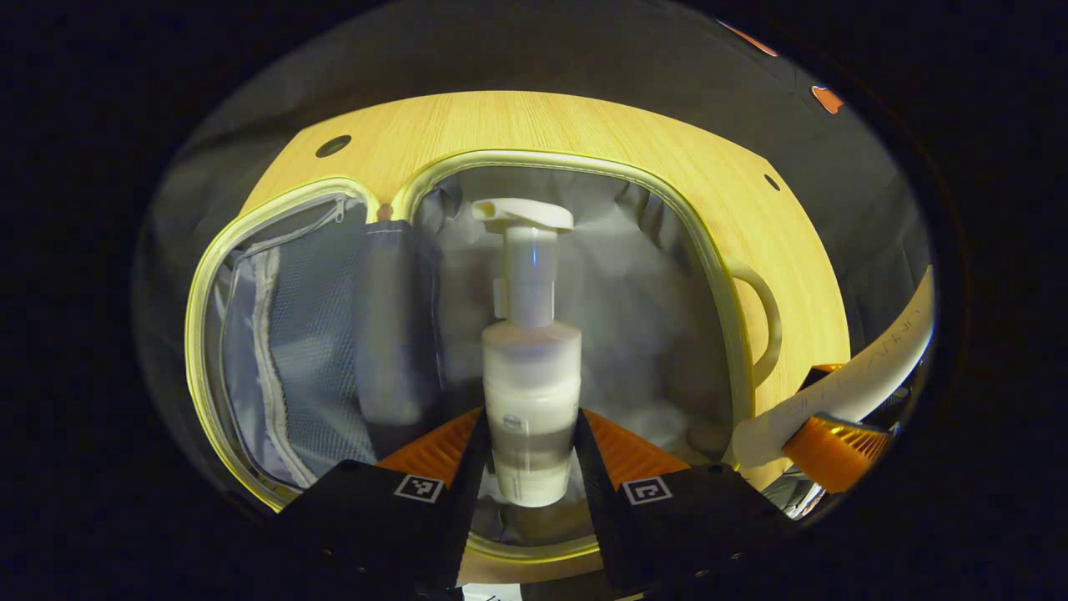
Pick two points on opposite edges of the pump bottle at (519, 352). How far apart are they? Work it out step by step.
Physical size ~ 4.1 cm
Edge pixels: (482, 355), (580, 348)
Size in the image = sqrt((580 - 482)**2 + (355 - 348)**2) = 98 px
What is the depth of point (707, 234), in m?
0.164
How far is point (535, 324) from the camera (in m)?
0.112
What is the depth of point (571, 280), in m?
0.218
